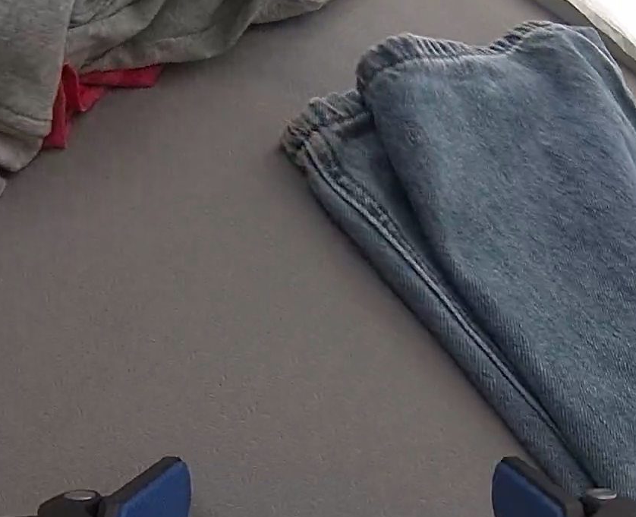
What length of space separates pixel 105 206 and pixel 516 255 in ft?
0.539

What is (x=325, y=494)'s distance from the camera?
16.9 centimetres

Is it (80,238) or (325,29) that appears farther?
(325,29)

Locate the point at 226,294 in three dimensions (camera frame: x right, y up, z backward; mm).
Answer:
(-33, -13, -201)

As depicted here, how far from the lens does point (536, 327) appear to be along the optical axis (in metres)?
0.199

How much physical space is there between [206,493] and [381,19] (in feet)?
0.920

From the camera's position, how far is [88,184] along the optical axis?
21.6 cm

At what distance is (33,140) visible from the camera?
0.210 metres

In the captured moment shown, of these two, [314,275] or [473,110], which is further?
[473,110]

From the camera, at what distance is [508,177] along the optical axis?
241 mm

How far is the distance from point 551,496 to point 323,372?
9.9 cm

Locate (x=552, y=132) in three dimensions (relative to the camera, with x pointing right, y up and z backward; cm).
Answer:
(11.3, 6.4, -25.7)

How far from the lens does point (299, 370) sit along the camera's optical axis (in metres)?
0.190

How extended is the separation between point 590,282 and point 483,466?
0.089 m

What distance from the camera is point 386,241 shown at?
8.33 inches

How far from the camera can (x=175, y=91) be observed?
253 mm

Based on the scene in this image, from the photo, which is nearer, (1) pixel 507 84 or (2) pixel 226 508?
(2) pixel 226 508

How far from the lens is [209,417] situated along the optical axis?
17.5 centimetres

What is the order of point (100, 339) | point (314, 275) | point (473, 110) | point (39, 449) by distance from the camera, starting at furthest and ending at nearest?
point (473, 110) → point (314, 275) → point (100, 339) → point (39, 449)

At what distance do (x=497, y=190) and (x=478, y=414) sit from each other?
9.8cm

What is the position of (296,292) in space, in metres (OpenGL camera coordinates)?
(-0.008, -0.012, -0.207)

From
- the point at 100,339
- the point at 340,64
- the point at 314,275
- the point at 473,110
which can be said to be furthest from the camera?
the point at 340,64

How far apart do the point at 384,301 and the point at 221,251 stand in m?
0.064
